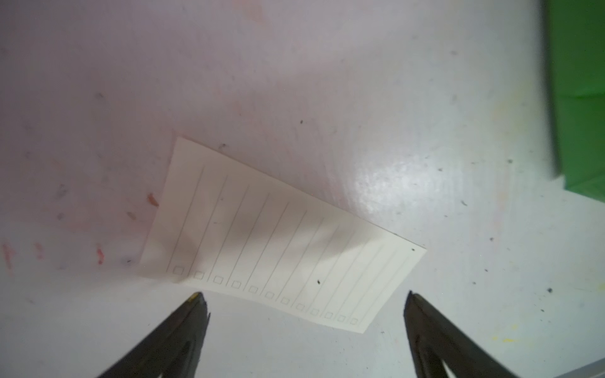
Approach-axis distance from fingertips to the white lined receipt slip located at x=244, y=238, please. Reply in plain English. -> The approach depth from the fingertips to the white lined receipt slip is about 2.2 cm.
How far should the hand move laterally to line up with the white lined receipt slip? Reply in plain English. -> The TCP must translate sideways to align with the white lined receipt slip, by 3.0 cm left.
To have my jaws aim straight at the white lined receipt slip, which way in my camera view: up or down? Reply in plain English. -> Per the wrist feed, pointing the jaws at the white lined receipt slip needs a move up.
